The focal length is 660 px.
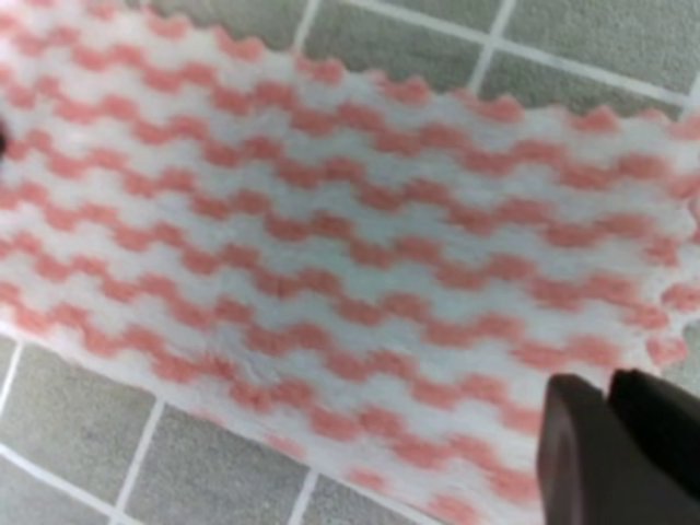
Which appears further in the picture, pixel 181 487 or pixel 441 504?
pixel 181 487

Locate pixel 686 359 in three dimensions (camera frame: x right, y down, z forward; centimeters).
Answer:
(8.1, 1.8, 15.6)

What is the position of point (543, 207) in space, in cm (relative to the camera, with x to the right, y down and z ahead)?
(4.9, -1.8, 16.0)

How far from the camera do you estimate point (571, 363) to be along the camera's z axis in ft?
0.52

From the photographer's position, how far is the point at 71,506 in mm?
195

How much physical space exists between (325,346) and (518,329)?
0.05 meters

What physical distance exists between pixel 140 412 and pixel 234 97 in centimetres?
9.2

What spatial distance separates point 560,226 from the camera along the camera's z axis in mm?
159

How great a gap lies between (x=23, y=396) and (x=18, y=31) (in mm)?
106

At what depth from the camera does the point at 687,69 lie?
0.510ft

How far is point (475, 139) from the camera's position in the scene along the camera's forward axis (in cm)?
16.5

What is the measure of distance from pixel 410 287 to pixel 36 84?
0.12 m

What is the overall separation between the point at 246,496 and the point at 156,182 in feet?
0.29

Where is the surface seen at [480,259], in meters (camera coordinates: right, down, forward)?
(0.035, -0.005, 0.163)

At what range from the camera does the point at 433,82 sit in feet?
0.56

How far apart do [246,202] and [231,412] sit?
5.6 cm

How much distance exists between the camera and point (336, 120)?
6.80 inches

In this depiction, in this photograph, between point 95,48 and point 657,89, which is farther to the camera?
point 95,48

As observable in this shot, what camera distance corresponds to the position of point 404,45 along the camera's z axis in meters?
0.17

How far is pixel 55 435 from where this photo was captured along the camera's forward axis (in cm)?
19.6

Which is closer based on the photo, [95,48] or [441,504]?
[441,504]
